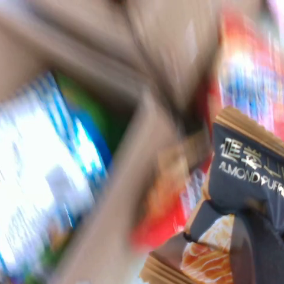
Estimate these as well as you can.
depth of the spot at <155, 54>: 33 cm.
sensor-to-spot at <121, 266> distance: 31 cm.
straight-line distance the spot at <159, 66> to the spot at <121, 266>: 18 cm.
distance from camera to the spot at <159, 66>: 33 cm.
